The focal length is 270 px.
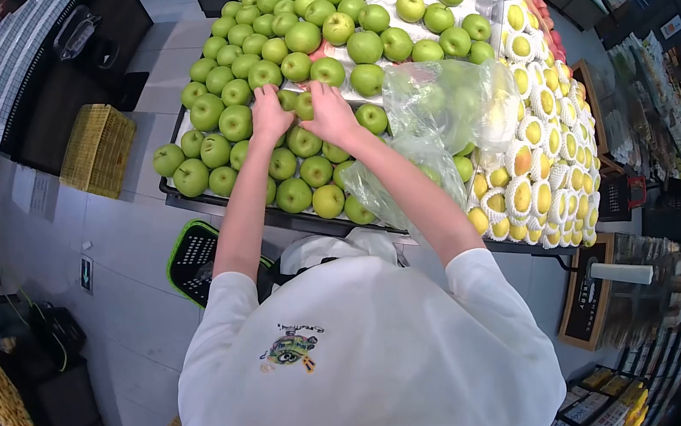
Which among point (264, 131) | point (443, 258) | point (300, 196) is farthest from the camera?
point (300, 196)

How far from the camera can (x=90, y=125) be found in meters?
1.067

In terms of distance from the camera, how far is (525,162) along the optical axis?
1.801ft

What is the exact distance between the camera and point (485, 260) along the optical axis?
0.322m

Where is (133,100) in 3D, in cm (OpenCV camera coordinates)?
(-155.4, -81.1, 141.0)

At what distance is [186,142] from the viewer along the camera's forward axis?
1.766 feet

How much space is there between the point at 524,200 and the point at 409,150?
13.52 inches

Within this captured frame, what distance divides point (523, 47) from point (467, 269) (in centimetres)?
58.1

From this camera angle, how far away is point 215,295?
1.091 ft

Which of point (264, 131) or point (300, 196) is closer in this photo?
point (264, 131)

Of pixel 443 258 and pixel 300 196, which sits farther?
pixel 300 196

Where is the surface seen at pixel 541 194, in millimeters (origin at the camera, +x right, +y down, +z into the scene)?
(526, -34, 546)

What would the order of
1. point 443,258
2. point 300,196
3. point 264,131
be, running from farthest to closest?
1. point 300,196
2. point 264,131
3. point 443,258

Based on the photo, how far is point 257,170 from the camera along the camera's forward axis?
0.450 meters

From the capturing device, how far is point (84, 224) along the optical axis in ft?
4.109

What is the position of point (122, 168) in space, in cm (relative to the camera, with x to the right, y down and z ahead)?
(-148.8, -26.6, 135.1)

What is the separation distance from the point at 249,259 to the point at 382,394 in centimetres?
29.1

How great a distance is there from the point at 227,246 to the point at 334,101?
0.310 metres

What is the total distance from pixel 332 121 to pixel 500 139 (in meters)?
0.319

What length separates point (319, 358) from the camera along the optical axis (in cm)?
25.4

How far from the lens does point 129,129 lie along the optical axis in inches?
53.34

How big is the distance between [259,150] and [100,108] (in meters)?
1.628

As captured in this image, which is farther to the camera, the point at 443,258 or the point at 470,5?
the point at 470,5
